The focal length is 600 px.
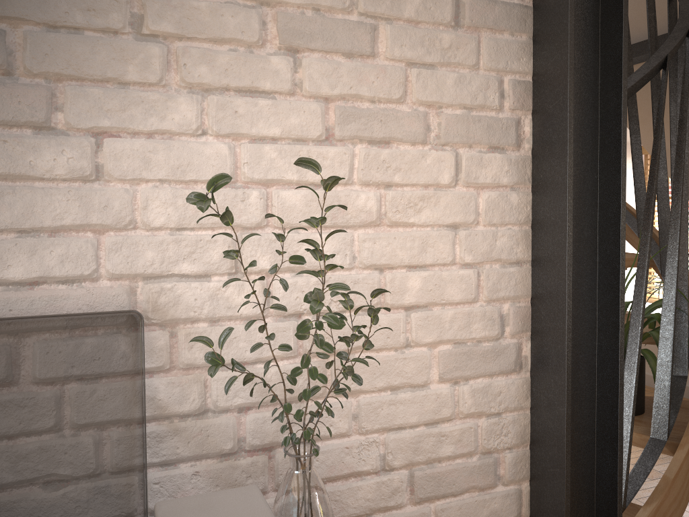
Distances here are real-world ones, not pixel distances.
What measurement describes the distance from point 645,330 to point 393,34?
5.03 feet

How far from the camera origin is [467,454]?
111 cm

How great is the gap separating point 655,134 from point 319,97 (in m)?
1.05

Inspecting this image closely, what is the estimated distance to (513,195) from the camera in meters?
1.13

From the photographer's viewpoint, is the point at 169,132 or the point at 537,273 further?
the point at 537,273

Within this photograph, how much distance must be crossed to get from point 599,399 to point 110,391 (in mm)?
892

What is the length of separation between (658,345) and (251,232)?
4.25ft

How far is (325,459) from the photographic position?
1.00 metres

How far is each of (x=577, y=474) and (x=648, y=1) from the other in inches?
76.6

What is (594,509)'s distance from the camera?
1.17 meters

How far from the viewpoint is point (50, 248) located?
838 millimetres

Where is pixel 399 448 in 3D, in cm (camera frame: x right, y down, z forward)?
(10, 38, 105)

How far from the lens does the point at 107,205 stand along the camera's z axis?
864 mm

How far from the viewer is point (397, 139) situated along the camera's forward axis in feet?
3.39

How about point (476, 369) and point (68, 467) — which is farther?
point (476, 369)

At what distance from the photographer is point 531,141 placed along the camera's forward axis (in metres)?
1.14

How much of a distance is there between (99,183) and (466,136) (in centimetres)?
63

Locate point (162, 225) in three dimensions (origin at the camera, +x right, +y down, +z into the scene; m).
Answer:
(-0.27, -0.01, 0.89)

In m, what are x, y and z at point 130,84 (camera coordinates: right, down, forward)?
(-0.31, -0.22, 0.87)

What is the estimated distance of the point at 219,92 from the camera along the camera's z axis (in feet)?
3.02

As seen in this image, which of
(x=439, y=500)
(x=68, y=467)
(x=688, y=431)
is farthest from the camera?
(x=688, y=431)

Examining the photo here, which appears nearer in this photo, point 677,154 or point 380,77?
point 380,77

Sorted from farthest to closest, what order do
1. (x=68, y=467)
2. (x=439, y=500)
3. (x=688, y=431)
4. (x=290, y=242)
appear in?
(x=688, y=431), (x=439, y=500), (x=290, y=242), (x=68, y=467)
